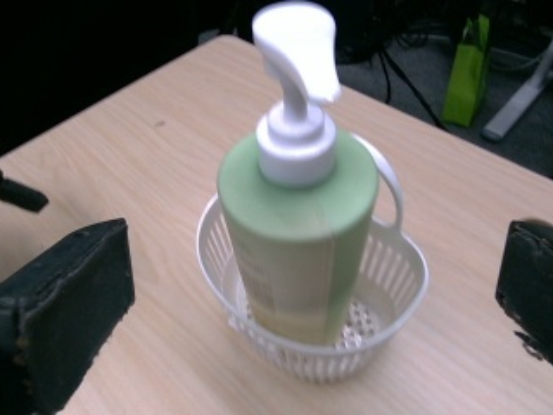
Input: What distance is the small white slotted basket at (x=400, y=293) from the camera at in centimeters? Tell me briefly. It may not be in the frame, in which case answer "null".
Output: 27.4 cm, roughly.
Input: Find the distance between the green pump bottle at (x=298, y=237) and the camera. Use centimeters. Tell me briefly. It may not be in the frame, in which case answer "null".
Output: Roughly 16.2 cm from the viewpoint.
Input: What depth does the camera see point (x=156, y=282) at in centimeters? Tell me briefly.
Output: About 36.0 cm.
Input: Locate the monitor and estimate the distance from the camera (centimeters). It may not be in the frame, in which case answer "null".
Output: null
